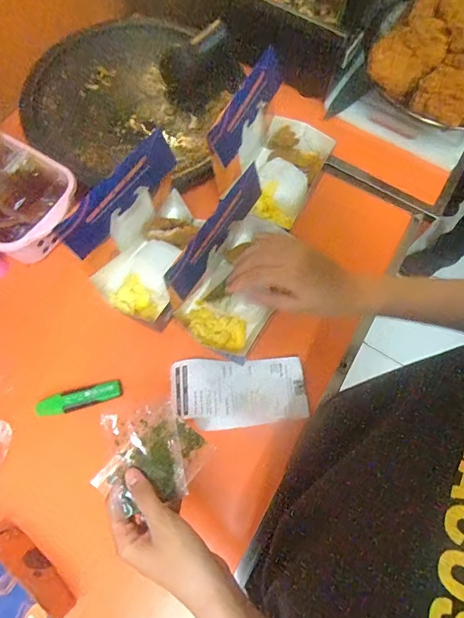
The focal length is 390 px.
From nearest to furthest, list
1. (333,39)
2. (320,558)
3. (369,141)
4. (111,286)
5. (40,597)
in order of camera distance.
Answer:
(320,558)
(40,597)
(111,286)
(333,39)
(369,141)

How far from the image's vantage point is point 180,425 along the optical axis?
1.270 ft

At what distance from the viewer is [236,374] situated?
20.20 inches

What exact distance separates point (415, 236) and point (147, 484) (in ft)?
1.851

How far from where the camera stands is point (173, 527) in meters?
0.335

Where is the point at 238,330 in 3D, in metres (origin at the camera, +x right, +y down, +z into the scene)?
(0.009, 0.029, 0.523)

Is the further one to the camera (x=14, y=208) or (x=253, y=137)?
(x=253, y=137)

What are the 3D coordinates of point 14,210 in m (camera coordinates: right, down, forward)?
(-0.295, -0.133, 0.527)

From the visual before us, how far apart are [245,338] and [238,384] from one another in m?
0.061

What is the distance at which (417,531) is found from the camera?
10.61 inches

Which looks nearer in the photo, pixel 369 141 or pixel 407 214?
pixel 407 214

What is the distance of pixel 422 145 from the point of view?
67.2cm

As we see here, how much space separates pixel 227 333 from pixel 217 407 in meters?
0.098

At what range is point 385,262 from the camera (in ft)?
2.286

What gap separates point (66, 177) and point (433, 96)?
1.748 feet

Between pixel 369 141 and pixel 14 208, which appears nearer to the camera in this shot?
pixel 14 208

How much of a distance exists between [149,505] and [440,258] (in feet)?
1.954

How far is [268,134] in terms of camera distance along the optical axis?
2.070 ft

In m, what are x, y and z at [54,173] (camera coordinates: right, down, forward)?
(-0.245, -0.186, 0.535)

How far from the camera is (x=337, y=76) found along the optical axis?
2.230 ft

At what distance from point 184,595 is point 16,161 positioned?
0.549 metres

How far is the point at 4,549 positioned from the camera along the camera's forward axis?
0.410 metres

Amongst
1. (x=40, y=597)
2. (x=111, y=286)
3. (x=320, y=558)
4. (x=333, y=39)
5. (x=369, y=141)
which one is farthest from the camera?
(x=369, y=141)
